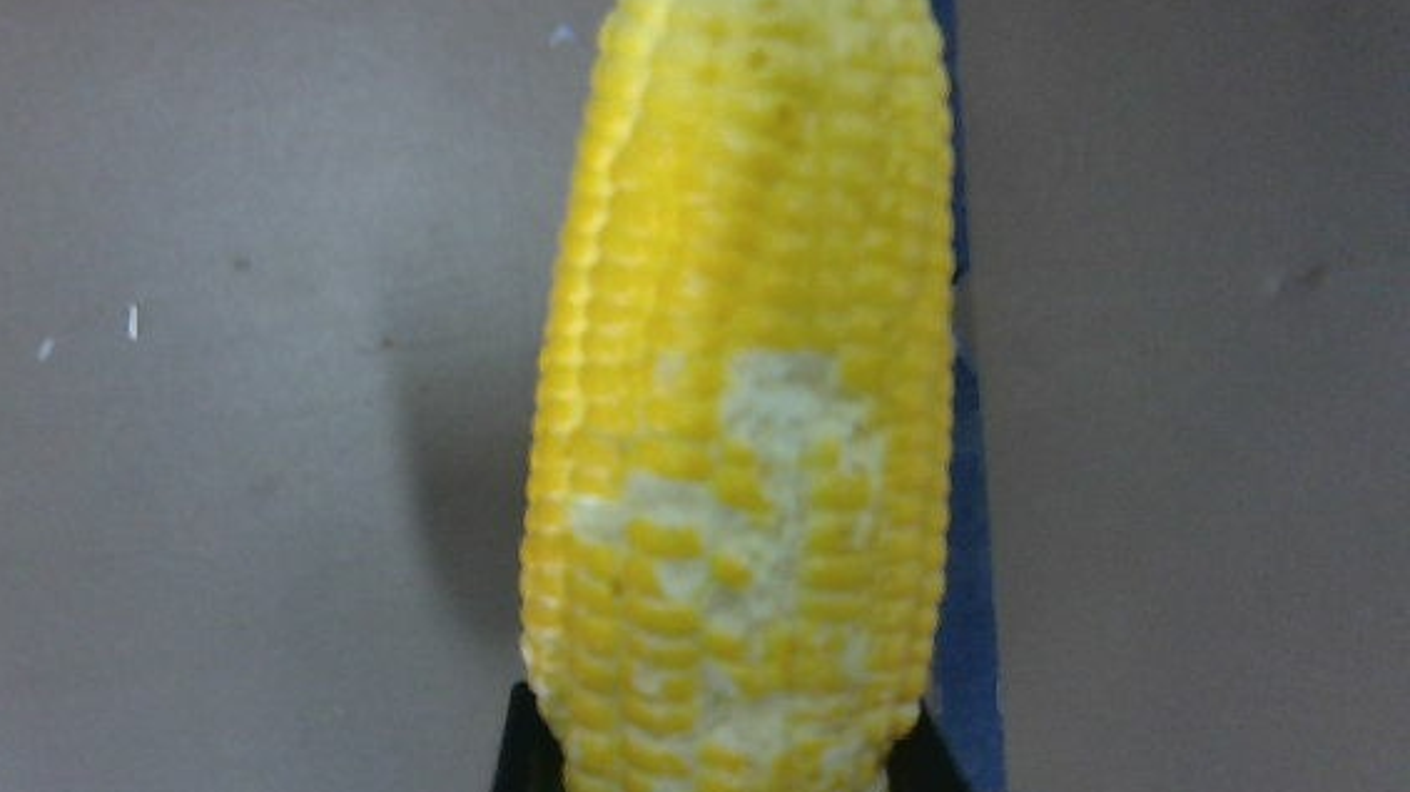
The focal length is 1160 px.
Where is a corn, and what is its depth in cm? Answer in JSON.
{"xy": [738, 516], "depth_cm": 11.7}
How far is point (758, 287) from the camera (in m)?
0.11
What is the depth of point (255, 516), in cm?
18.0
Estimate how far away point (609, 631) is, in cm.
12.2
